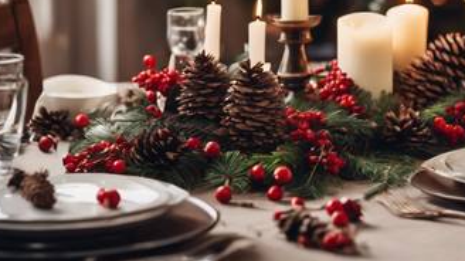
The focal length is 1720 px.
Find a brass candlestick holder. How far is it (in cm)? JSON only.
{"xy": [295, 51], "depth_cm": 216.9}
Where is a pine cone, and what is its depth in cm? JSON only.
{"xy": [254, 109], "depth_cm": 199.5}
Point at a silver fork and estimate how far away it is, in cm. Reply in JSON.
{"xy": [438, 213], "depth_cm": 183.3}
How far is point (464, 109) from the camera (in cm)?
216.2
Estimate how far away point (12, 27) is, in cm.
247.2
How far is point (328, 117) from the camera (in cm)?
206.7
